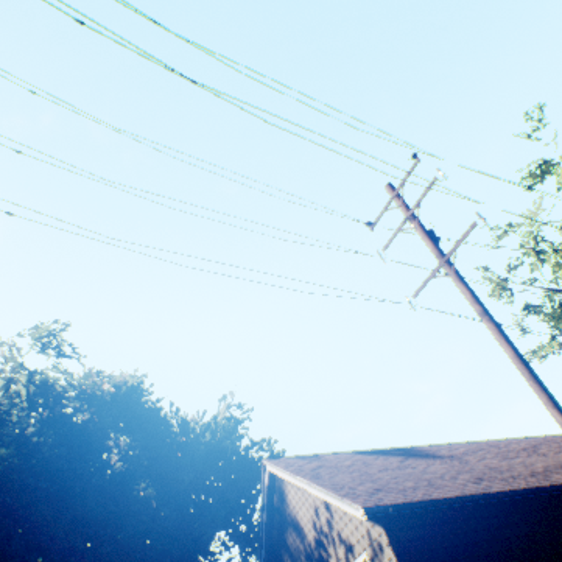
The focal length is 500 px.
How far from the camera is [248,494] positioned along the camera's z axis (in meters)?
33.4

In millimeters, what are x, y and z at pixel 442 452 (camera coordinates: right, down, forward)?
(6100, 6759, 18996)

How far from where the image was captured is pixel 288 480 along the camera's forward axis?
1577 centimetres

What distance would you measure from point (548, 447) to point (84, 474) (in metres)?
25.4

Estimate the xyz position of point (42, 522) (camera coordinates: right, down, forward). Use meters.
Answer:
(-14.55, 14.88, 27.24)

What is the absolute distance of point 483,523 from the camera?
12475 millimetres

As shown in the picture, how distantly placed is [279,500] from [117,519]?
2070cm

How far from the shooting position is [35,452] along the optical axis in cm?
2913

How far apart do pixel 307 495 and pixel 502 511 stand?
5541 mm

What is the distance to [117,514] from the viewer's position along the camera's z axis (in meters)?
32.3

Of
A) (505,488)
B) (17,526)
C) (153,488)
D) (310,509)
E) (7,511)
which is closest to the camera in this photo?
(505,488)

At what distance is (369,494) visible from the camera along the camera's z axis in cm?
1274

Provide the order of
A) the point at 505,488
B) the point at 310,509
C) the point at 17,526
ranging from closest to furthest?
1. the point at 505,488
2. the point at 310,509
3. the point at 17,526

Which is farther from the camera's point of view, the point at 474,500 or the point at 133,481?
the point at 133,481

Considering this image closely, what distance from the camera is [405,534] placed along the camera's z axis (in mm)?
11600

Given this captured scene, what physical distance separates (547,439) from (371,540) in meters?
13.4

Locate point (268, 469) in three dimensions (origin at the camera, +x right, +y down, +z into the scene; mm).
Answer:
(-498, 7059, 17467)

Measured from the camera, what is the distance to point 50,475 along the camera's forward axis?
2702 centimetres

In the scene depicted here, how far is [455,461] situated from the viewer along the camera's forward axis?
56.2 feet

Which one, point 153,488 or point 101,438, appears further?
point 153,488

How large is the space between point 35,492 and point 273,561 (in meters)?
17.6

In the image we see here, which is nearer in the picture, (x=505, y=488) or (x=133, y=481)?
(x=505, y=488)

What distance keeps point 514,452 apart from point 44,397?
2812 centimetres
